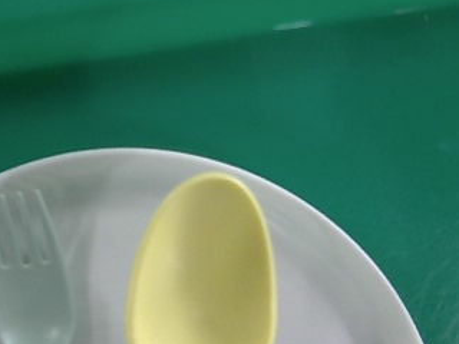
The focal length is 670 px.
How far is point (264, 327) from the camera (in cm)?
15.7
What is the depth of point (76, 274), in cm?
20.5
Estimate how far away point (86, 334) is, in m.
0.207
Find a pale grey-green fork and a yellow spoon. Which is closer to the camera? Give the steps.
Pale grey-green fork: at (32, 328), depth: about 20.2 cm
Yellow spoon: at (201, 306), depth: about 15.7 cm
Compare the depths: 15.7 < 20.2
Closer to the camera: yellow spoon
